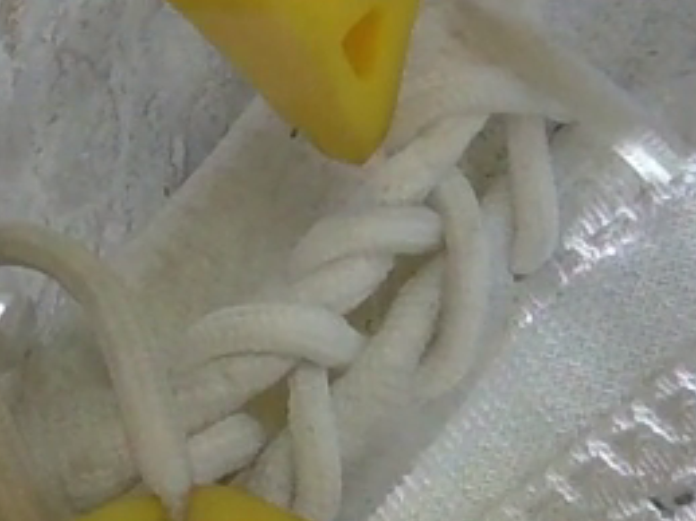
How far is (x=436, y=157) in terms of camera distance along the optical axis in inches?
4.81

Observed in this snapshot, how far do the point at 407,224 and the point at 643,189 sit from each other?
0.029 m

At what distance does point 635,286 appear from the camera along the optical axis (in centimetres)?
12.9

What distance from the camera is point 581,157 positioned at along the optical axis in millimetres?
127

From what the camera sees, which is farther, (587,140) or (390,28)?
(587,140)

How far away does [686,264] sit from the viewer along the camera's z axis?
0.421 ft

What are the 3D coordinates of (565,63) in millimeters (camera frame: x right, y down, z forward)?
(24, -23, 123)

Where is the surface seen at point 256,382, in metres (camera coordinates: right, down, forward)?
(-0.010, 0.012, 0.110)

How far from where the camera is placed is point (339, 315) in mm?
116

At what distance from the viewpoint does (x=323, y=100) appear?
0.317 ft

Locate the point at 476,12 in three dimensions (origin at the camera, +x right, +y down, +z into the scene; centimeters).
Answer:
(1.5, -2.9, 12.6)

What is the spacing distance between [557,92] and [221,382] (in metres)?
0.051

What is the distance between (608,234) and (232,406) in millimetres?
49

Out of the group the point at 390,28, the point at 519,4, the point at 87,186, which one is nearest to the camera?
the point at 390,28

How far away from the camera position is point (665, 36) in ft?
0.447

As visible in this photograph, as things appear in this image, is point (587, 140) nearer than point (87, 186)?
Yes

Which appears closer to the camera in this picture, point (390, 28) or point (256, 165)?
point (390, 28)

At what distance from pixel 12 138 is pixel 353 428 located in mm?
119

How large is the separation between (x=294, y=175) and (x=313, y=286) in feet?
0.061

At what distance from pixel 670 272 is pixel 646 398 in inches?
0.58

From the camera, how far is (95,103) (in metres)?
0.199

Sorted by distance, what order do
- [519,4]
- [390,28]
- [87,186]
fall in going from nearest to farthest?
[390,28], [519,4], [87,186]

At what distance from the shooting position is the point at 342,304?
11.6cm
